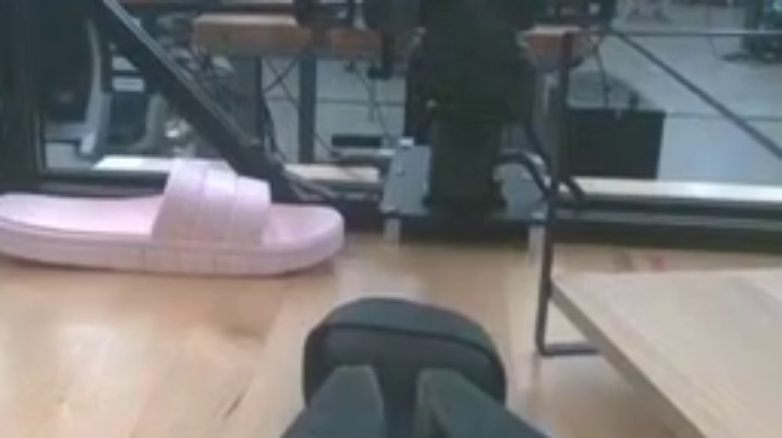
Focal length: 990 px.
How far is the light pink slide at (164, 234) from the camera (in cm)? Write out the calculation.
Real size ≈ 6.4 cm
Edges: (163, 272), (168, 178)
Size in the image = √((168 - 163)² + (272 - 178)²) = 94 px
Distance = focal length × real size / size in the image = 990 × 6.4 / 94 = 67.4 cm
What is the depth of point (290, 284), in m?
0.66
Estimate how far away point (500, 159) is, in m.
0.76
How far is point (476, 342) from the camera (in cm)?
43.6
